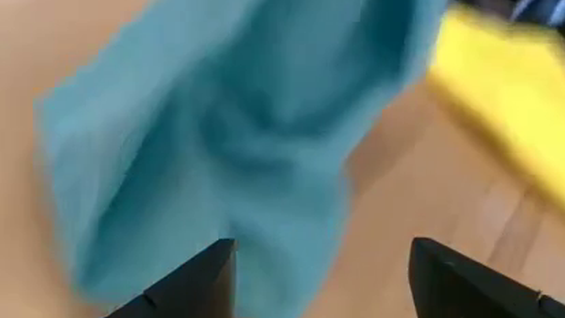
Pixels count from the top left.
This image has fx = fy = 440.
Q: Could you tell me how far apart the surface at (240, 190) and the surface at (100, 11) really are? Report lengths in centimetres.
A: 19.0 cm
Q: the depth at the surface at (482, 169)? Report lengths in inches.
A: 15.3 in
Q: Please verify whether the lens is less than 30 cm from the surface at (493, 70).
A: no
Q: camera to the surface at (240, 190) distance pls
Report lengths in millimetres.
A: 218 mm
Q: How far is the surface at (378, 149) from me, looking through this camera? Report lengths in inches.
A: 13.6 in
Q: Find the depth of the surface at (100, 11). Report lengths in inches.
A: 12.5 in
